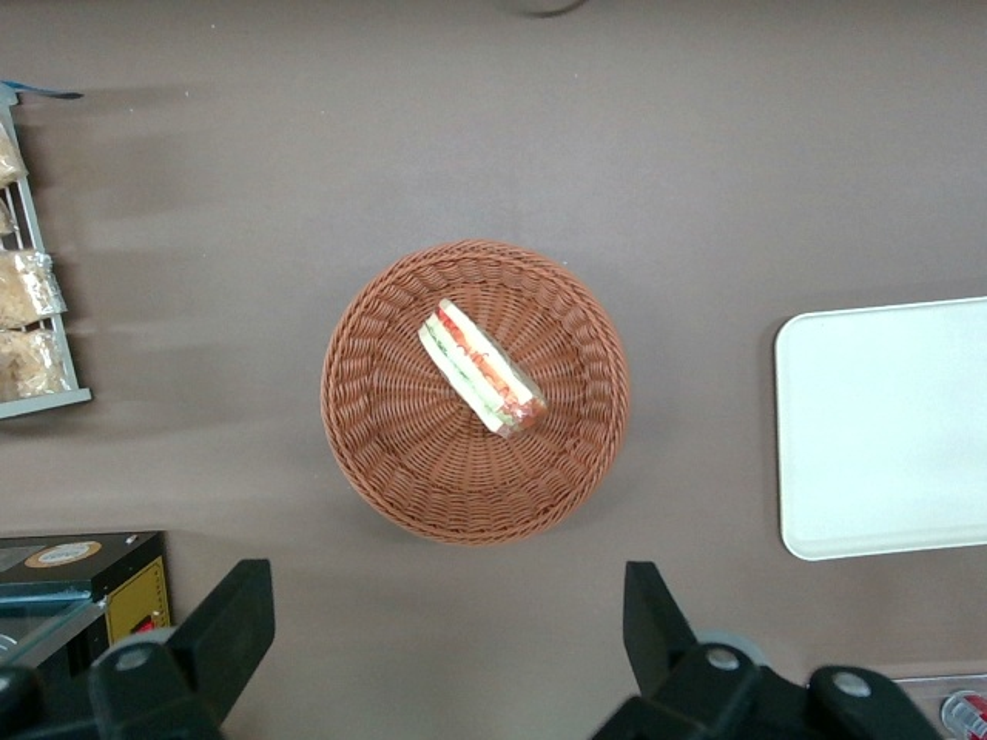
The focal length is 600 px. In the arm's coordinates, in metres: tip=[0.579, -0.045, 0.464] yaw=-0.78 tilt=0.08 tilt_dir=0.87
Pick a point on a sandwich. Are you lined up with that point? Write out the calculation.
Sandwich: pixel (480, 366)
Where the gripper would land: (483, 405)
Gap right in the picture ≈ -0.003 m
Gap up in the picture ≈ 0.031 m
Picture right, in the arm's axes = (cos(yaw), sin(yaw)) = (cos(-0.78), sin(-0.78)) = (0.711, -0.703)
Picture up, in the arm's axes = (-sin(yaw), cos(yaw)) = (0.703, 0.711)
Move = gap right × picture right + gap up × picture up = -0.003 × (0.711, -0.703) + 0.031 × (0.703, 0.711) = (0.020, 0.024) m
New position = tip + move = (0.579, -0.045) + (0.020, 0.024) = (0.599, -0.021) m
Distance to move = √(0.020² + 0.024²) = 0.031 m
Lined up (within 0.02 m)? 0.031 ≥ 0.02, so no
